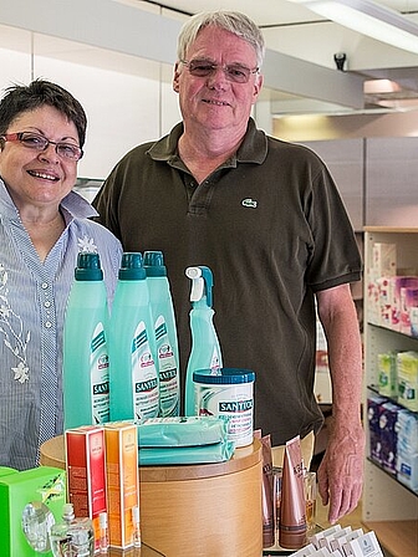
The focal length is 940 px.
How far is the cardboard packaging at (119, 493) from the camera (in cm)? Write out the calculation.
Opposite edges: (120, 422), (124, 549)
Actual span ≈ 18.4 cm
Span in pixels = √((124 - 120)² + (549 - 422)²) = 127 px
Depth = focal length · actual span / span in pixels = 940 · 18.4 / 127 = 136.2 cm
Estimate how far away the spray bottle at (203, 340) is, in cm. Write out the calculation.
Opposite edges: (195, 266), (194, 416)
Actual span ≈ 26.2 cm
Span in pixels = √((195 - 194)² + (416 - 266)²) = 150 px
Depth = focal length · actual span / span in pixels = 940 · 26.2 / 150 = 164.2 cm
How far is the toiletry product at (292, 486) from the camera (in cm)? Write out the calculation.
Opposite edges: (295, 437), (295, 550)
Actual span ≈ 20.5 cm
Span in pixels = 550 - 437 = 113 px
Depth = focal length · actual span / span in pixels = 940 · 20.5 / 113 = 170.5 cm
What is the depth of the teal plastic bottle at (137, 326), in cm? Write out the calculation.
Opposite edges: (131, 252), (135, 422)
Actual span ≈ 28.2 cm
Span in pixels = √((135 - 131)² + (422 - 252)²) = 170 px
Depth = focal length · actual span / span in pixels = 940 · 28.2 / 170 = 155.9 cm
